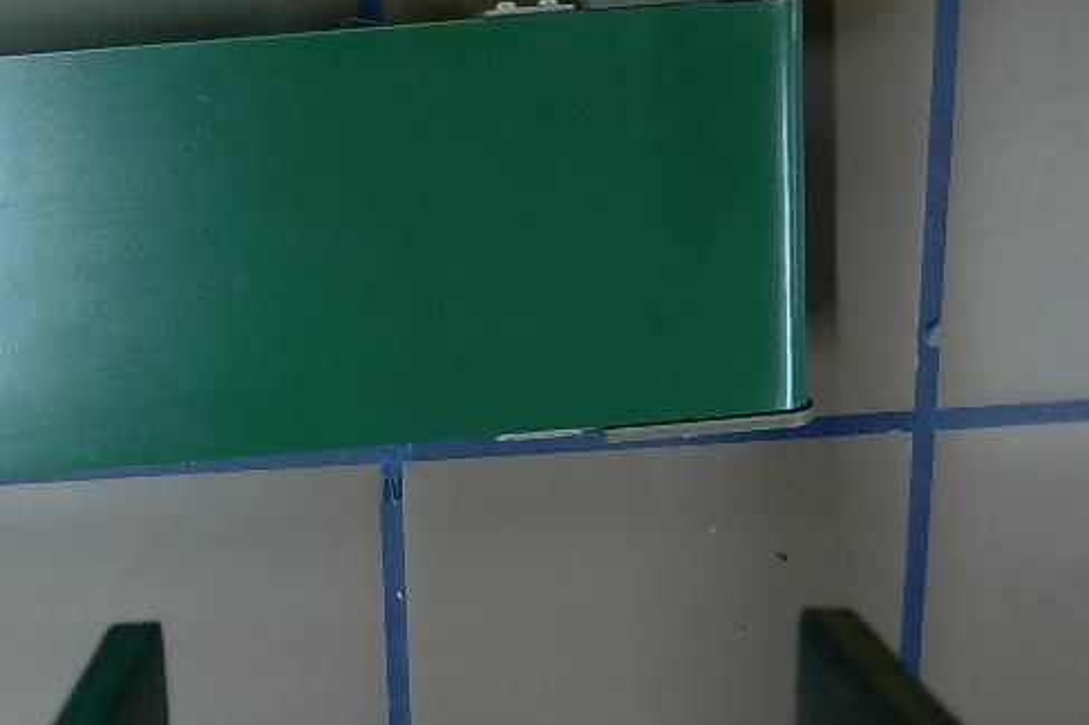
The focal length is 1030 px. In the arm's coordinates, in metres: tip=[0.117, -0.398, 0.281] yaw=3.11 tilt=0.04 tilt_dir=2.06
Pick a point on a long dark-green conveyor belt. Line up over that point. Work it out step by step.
Long dark-green conveyor belt: at (238, 265)
Where the gripper would land: (421, 347)
Error right in the picture ≈ -0.065 m
Error up in the picture ≈ 0.031 m
Picture right, in the arm's axes = (cos(yaw), sin(yaw)) = (cos(3.11), sin(3.11)) = (-1.000, 0.032)
Picture up, in the arm's axes = (-sin(yaw), cos(yaw)) = (-0.032, -1.000)
Move = error right × picture right + error up × picture up = -0.065 × (-1.000, 0.032) + 0.031 × (-0.032, -1.000) = (0.064, -0.033) m
Target = tip + move = (0.117, -0.398) + (0.064, -0.033) = (0.181, -0.431) m
Length of the move = √(0.064² + (-0.033)²) = 0.072 m
Lined up before moving (within 0.02 m)? 0.072 ≥ 0.02, so no
